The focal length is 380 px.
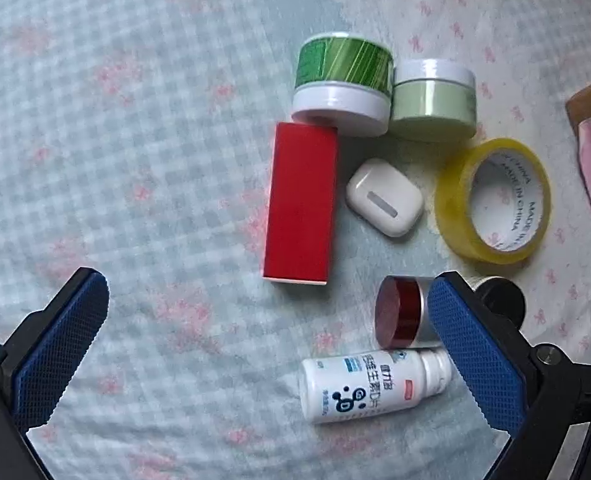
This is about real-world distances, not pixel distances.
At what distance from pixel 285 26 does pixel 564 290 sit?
13.93 inches

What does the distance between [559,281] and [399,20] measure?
286mm

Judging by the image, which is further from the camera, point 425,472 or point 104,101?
point 425,472

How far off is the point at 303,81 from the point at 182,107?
99 mm

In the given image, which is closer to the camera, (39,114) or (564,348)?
(39,114)

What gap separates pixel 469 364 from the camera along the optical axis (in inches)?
3.77

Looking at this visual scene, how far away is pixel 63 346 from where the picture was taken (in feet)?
0.285

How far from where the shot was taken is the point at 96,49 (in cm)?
26.0

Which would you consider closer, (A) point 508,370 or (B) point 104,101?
(A) point 508,370

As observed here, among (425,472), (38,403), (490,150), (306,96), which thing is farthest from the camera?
(425,472)

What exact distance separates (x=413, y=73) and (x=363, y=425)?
270 mm

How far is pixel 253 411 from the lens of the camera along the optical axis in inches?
10.85

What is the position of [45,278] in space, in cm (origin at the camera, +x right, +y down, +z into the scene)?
(-20.0, 4.1, 26.1)

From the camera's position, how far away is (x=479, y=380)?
89mm

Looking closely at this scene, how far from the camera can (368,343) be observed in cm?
28.5

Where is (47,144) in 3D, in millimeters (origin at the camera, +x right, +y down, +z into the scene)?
(-204, -71, 258)

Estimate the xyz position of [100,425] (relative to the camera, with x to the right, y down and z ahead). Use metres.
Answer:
(-0.156, 0.165, 0.264)

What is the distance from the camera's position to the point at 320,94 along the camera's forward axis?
0.223 metres

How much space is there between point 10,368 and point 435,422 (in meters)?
0.315

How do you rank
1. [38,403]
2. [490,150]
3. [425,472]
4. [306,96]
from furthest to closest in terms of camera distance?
[425,472] → [490,150] → [306,96] → [38,403]

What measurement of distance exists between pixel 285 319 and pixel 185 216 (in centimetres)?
10.6

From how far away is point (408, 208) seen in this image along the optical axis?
0.271m

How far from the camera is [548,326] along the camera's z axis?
298 millimetres
